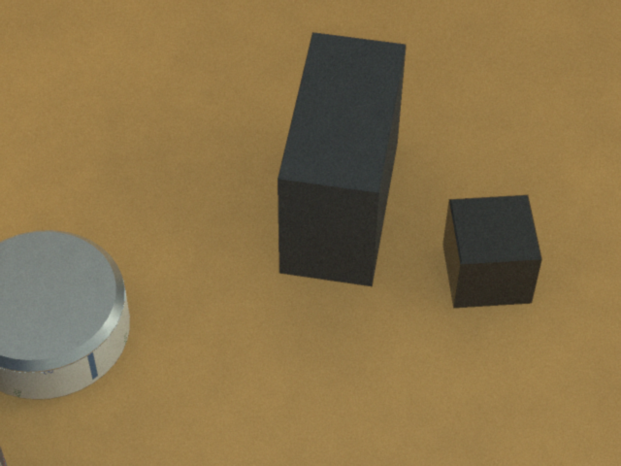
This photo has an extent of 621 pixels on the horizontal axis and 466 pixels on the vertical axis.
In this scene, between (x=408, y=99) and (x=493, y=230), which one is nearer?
(x=493, y=230)

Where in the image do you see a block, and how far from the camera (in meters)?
(491, 250), 0.721 meters

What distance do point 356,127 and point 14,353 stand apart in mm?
201

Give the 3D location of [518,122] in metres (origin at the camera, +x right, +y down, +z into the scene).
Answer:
(0.120, -0.064, 0.827)

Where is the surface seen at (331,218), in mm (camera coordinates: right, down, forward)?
(10, -7, 715)

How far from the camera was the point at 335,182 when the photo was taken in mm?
695

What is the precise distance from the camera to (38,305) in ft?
2.32

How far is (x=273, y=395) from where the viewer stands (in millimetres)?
717

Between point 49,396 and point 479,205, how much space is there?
0.24 m

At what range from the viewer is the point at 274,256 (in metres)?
0.77

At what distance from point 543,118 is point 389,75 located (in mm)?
132

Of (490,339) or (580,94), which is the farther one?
(580,94)

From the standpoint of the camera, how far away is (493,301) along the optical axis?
746 millimetres

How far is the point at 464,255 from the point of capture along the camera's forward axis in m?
0.72

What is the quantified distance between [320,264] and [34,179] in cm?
17.4

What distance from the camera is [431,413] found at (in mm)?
712

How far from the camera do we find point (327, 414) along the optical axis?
711mm
